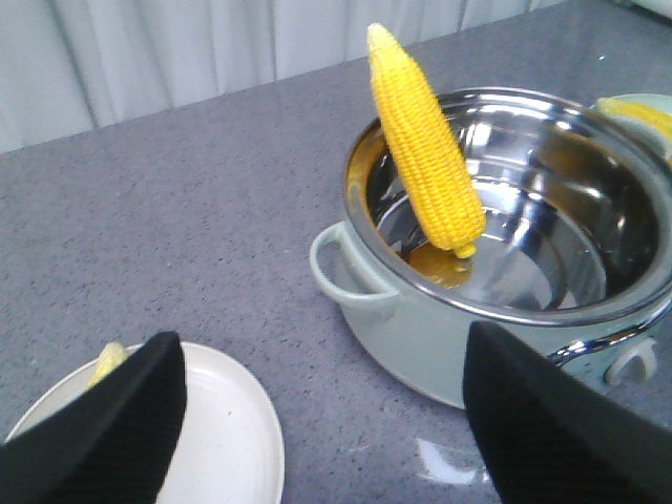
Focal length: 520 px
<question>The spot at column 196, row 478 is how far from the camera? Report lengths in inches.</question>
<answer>14.2 inches</answer>
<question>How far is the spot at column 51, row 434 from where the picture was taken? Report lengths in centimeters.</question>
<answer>7.6 centimeters</answer>
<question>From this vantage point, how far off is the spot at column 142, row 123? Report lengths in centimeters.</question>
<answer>65.0 centimeters</answer>
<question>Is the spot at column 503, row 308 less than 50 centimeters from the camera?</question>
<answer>yes</answer>
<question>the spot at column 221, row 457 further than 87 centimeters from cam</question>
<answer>no</answer>
